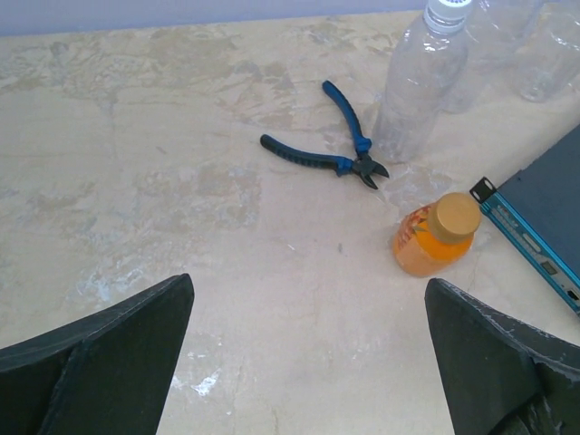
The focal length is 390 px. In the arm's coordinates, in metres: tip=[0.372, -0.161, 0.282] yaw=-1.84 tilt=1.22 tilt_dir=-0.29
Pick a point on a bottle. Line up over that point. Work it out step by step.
Bottle: pixel (436, 231)
Where the gripper would land: (307, 341)
Error right in the image ~ 0.107 m
Error up in the image ~ 0.080 m
Image right, in the arm's axes = (cos(yaw), sin(yaw)) = (cos(-1.84), sin(-1.84)) = (-0.266, -0.964)
Image up, in the arm's axes = (-sin(yaw), cos(yaw)) = (0.964, -0.266)
Move = error right * image right + error up * image up = 0.107 * (-0.266, -0.964) + 0.080 * (0.964, -0.266) = (0.049, -0.124) m
Goal = tip + move = (0.372, -0.161) + (0.049, -0.124) = (0.421, -0.285) m
Distance to move = sqrt(0.049**2 + (-0.124)**2) = 0.133 m
Lined up before the move (within 0.02 m)? 0.133 >= 0.02, so no
